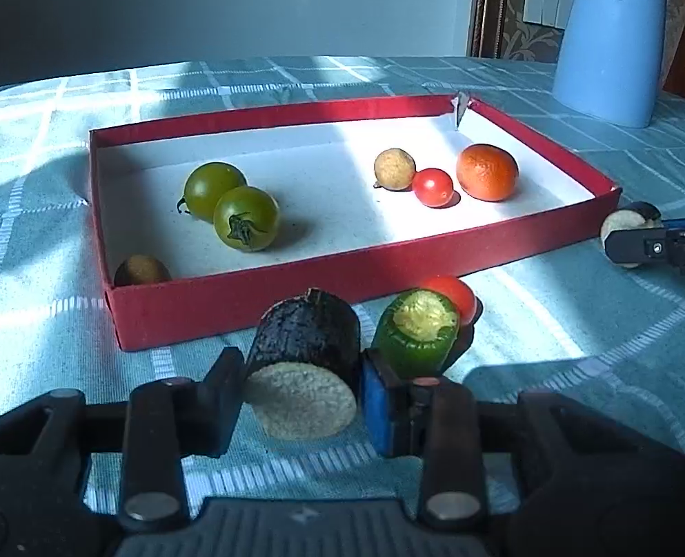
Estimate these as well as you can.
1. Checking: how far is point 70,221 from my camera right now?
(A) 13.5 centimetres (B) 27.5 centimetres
(B)
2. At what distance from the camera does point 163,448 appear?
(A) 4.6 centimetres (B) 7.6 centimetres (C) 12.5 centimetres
(B)
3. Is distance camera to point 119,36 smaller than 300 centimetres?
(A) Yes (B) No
(A)
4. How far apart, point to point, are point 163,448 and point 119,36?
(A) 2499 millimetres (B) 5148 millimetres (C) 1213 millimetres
(C)
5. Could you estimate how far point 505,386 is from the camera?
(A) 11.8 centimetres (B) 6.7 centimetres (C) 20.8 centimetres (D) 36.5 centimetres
(C)
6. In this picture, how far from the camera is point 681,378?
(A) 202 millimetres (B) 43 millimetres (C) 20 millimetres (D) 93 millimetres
(A)
